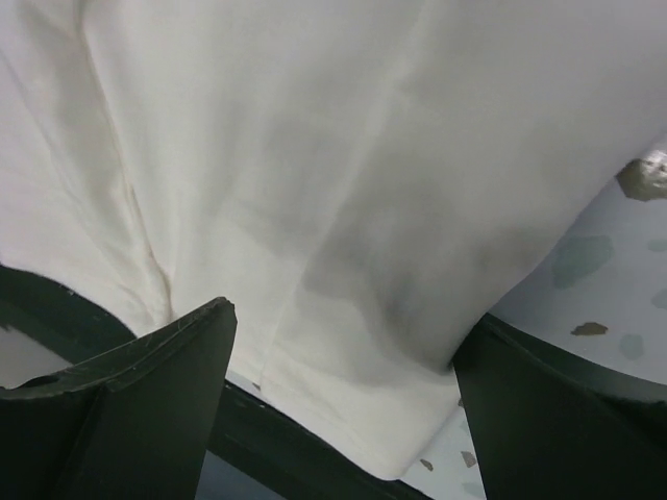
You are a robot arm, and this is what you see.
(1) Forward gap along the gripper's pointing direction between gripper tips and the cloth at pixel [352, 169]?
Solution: About 2.6 cm.
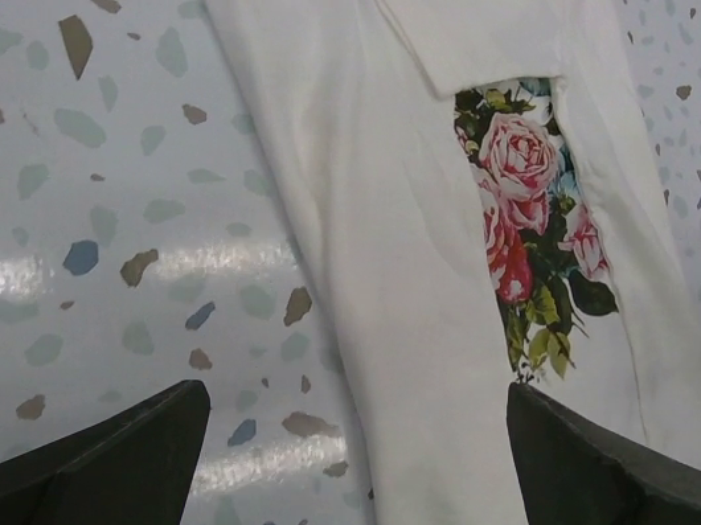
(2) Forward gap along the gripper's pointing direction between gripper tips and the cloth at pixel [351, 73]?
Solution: About 19.1 cm.
